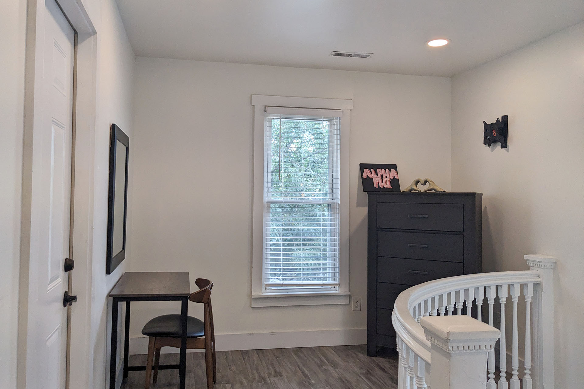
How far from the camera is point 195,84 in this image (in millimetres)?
3789

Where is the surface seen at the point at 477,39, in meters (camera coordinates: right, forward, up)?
(1.36, 3.19, 1.13)

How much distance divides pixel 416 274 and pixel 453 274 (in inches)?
11.3

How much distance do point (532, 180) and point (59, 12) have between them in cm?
313

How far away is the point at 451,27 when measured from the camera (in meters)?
2.97

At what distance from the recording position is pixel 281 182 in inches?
154

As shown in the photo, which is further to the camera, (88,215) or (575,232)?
(575,232)

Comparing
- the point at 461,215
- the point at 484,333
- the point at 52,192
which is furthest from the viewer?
the point at 461,215

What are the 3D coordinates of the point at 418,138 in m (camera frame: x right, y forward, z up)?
(1.22, 4.20, 0.54)

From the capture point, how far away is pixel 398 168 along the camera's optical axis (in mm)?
4168

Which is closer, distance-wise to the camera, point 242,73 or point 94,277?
point 94,277

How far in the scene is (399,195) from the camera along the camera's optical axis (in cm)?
362

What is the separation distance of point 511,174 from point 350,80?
1626mm

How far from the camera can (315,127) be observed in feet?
13.1

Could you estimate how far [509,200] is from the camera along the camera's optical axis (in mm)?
3447

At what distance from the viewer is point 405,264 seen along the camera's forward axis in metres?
3.59

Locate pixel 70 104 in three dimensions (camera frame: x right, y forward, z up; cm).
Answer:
(-97, 192, 40)

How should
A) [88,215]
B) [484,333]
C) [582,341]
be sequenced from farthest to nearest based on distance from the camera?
[582,341] → [88,215] → [484,333]

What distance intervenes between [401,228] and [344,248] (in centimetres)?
62

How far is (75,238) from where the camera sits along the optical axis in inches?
76.8

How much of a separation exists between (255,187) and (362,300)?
145 centimetres

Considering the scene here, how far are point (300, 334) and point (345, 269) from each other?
2.32ft

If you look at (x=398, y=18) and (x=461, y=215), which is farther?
(x=461, y=215)
